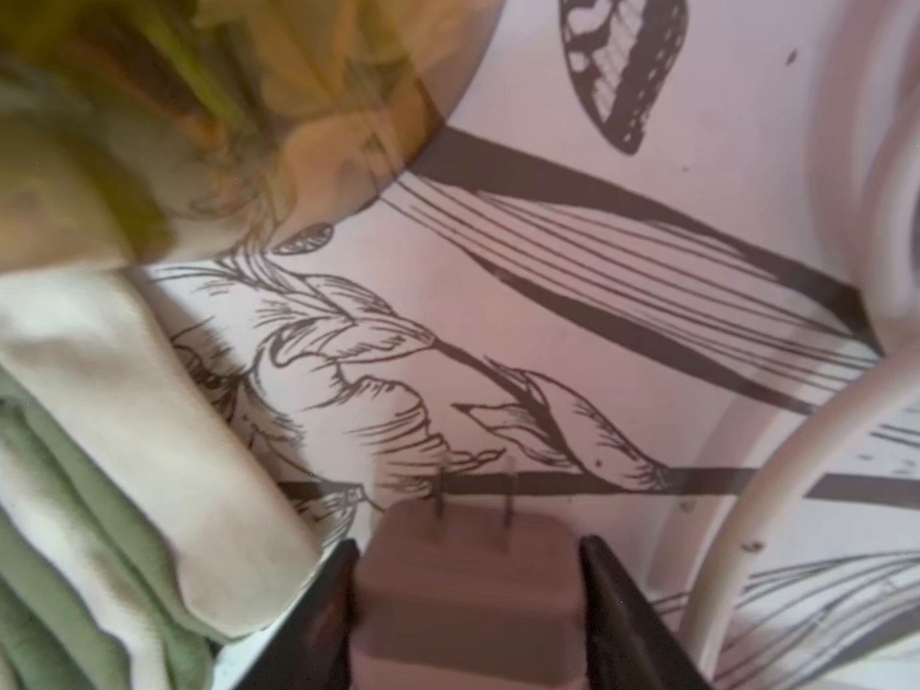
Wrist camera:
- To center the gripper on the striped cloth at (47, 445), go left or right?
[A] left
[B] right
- A
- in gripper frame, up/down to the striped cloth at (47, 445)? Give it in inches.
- 0.7 inches up.
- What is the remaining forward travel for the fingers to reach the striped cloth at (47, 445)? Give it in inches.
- 0.5 inches.
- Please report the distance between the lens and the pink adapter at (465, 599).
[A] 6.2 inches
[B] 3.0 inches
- B
